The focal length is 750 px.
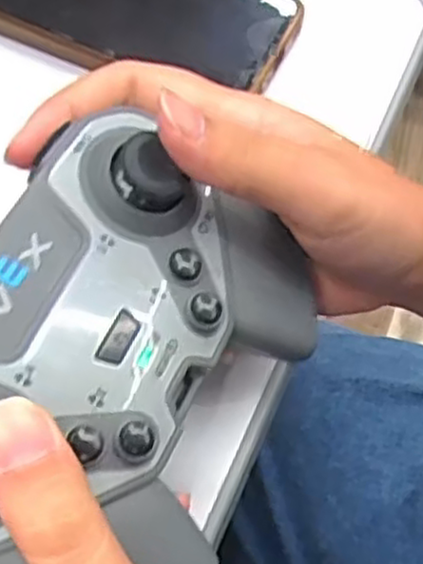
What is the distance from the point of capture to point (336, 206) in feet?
0.73

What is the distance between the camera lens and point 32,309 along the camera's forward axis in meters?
0.20

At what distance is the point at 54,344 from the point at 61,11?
0.20 m

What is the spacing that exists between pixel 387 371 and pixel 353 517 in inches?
3.73

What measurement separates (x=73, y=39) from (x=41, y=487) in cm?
24.3

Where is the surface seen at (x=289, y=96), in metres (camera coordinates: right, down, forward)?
(0.047, -0.108, 0.456)

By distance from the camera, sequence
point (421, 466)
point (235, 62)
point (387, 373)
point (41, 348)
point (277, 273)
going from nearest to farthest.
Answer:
1. point (41, 348)
2. point (277, 273)
3. point (235, 62)
4. point (421, 466)
5. point (387, 373)

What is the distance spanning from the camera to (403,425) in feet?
1.44

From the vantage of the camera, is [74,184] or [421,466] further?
[421,466]

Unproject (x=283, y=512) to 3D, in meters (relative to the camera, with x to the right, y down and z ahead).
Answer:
(0.046, 0.147, 0.460)

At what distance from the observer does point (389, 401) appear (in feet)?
1.49

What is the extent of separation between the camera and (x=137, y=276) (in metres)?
0.21

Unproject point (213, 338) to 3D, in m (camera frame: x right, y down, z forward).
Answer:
(0.001, 0.017, 0.222)

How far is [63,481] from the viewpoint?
0.16m

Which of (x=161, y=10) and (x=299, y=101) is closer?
(x=161, y=10)

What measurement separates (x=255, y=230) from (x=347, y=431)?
248 mm

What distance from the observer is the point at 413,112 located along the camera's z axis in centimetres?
116.3

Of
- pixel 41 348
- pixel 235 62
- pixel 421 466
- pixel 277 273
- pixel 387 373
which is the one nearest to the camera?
pixel 41 348

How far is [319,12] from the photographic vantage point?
0.41 meters

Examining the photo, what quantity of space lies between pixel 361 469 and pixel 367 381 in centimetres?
5.8

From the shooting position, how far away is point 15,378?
0.19 m

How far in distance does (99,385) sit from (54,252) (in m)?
0.04

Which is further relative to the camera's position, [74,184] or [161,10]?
[161,10]
